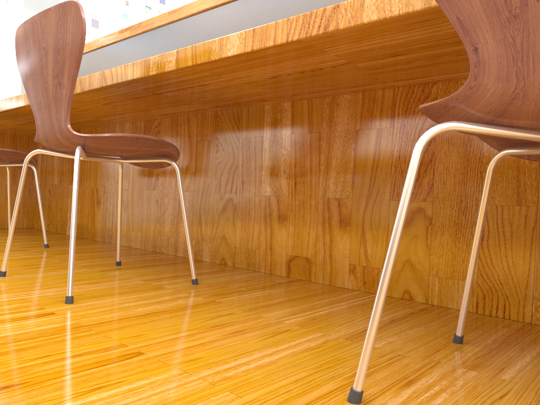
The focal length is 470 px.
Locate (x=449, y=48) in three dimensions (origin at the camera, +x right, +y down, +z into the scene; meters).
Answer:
(0.35, -0.30, 0.91)

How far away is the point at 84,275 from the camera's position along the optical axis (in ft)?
4.52

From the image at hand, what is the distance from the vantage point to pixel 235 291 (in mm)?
1234

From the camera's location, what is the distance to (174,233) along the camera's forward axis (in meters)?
1.88

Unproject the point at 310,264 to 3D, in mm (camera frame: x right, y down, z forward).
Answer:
(123, 190, 1425)

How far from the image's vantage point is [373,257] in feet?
4.21

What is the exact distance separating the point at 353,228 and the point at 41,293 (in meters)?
0.82

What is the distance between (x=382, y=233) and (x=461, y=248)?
8.4 inches

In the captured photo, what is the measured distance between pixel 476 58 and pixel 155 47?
5.83 ft

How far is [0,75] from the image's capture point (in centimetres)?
1074

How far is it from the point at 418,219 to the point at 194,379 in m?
0.76

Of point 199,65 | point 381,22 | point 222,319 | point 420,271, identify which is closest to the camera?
point 381,22

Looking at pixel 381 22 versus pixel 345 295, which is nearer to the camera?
pixel 381 22

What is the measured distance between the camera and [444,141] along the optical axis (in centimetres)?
116

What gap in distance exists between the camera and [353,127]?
133 cm

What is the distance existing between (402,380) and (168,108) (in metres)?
1.32

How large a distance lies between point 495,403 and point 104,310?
29.5 inches

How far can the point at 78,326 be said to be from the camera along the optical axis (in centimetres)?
87

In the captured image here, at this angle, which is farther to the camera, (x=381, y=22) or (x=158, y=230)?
(x=158, y=230)

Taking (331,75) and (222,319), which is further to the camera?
(331,75)

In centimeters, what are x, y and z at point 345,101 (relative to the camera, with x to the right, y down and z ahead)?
(22, -29, 135)

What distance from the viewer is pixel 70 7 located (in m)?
1.07

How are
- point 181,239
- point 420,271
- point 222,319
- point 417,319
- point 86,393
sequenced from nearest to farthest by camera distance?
1. point 86,393
2. point 222,319
3. point 417,319
4. point 420,271
5. point 181,239
